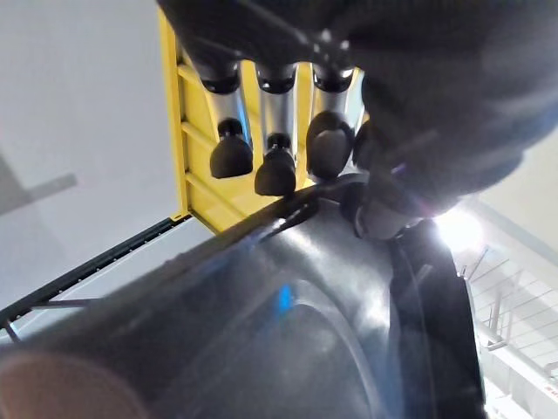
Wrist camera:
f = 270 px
nearer item, the surface at column 477, row 12 vs the surface at column 340, row 298 ... surface at column 477, row 12
real distance the surface at column 17, row 84 to the surface at column 389, row 269 (centimetres) ... 88.3
measured depth of the surface at column 214, row 41 (centimetres) ... 6.8
estimated depth of the surface at column 240, row 112 (centimetres) ... 10.7
the surface at column 389, row 269 depth estimate (centimetres) ... 19.7
